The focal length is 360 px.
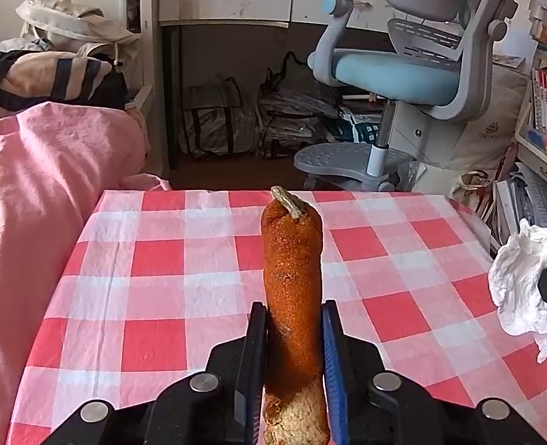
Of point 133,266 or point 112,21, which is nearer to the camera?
point 133,266

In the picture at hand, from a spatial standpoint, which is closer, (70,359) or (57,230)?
(70,359)

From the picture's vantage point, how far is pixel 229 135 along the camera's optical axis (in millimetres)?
1398

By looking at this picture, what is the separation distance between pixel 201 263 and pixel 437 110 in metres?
0.60

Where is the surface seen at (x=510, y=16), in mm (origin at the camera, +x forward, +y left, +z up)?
(560, -506, 447)

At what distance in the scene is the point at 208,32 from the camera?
55.92 inches

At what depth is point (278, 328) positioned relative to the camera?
109 mm

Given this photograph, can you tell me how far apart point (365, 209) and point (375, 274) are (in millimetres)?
119

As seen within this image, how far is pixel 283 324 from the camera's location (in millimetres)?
109

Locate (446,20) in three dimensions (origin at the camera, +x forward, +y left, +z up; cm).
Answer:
(60.4, -35.5, 42.3)

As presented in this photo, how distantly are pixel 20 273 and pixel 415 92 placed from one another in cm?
73.2

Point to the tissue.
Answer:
(527, 281)

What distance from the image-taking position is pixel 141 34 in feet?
2.86

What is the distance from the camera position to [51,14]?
2.164 ft

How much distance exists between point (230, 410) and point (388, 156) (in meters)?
1.06

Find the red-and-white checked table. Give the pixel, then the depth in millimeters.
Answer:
(186, 274), 350 millimeters

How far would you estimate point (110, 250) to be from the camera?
364 millimetres

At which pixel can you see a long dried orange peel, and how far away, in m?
[292,269], 0.119 m

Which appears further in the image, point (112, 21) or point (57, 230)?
point (112, 21)

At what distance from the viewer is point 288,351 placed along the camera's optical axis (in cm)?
10.6
